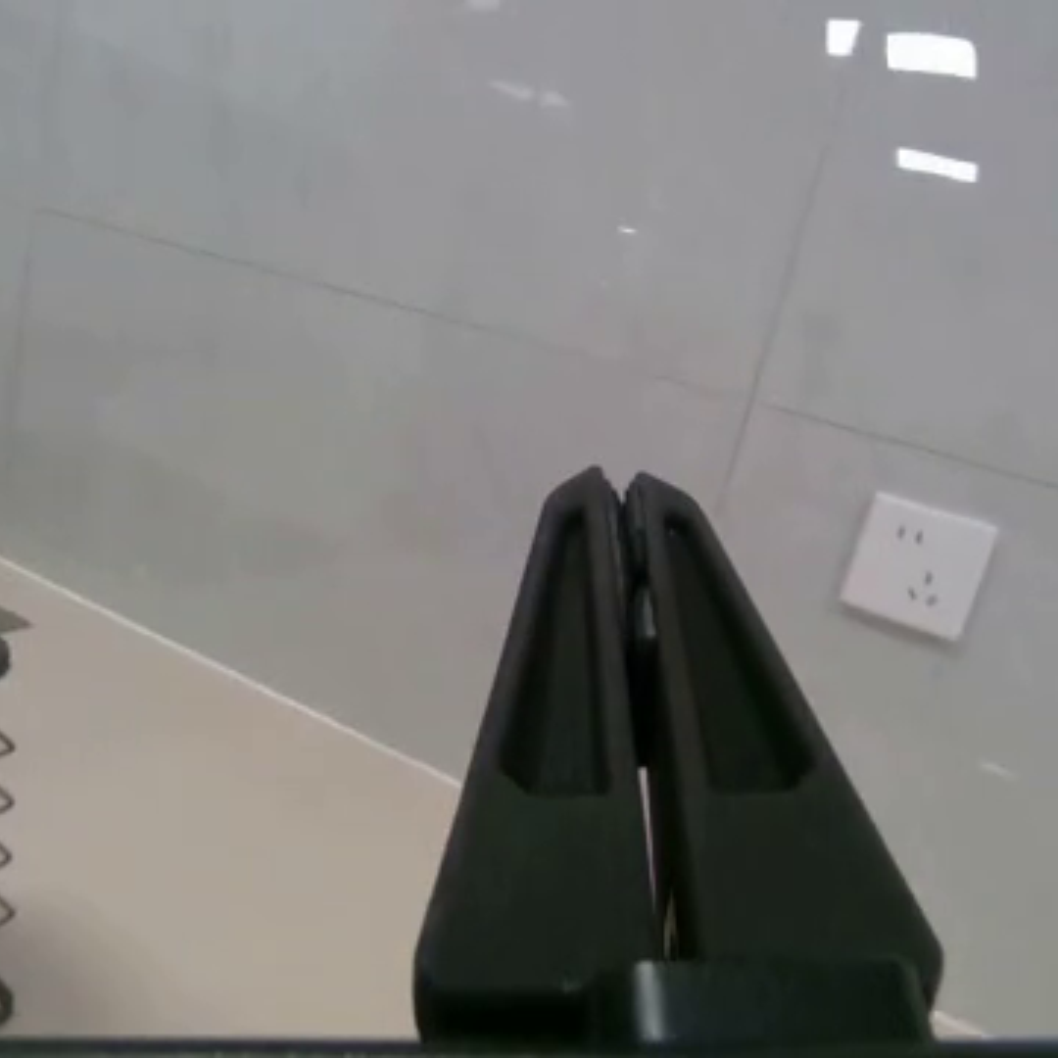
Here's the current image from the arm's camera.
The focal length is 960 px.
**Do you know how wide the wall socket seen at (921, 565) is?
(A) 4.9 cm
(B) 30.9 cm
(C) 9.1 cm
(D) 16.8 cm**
C

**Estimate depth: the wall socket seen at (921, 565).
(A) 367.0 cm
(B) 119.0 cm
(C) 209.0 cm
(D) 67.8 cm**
D

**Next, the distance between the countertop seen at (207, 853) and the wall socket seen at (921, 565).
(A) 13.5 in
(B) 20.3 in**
B

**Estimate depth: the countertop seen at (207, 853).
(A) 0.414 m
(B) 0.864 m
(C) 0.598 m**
C

